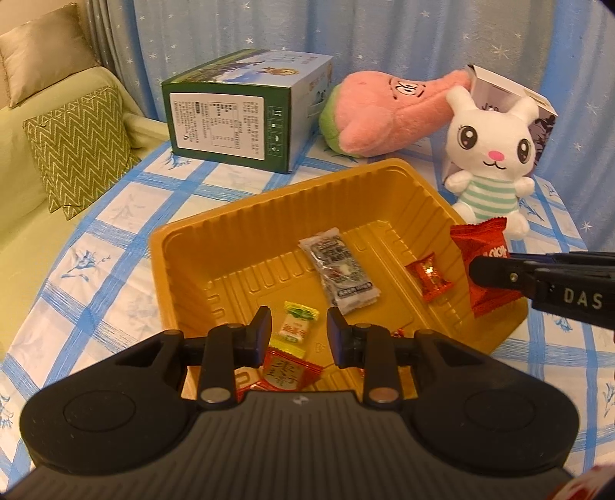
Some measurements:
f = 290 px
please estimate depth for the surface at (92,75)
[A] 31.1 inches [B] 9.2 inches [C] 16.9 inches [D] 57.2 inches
A
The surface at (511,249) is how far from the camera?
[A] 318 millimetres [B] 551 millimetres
A
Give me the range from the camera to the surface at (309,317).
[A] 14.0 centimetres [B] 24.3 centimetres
B
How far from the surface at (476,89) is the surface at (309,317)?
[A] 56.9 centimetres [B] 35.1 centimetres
B
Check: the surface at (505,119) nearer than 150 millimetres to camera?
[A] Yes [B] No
B
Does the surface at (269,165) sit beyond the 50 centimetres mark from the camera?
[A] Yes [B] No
B
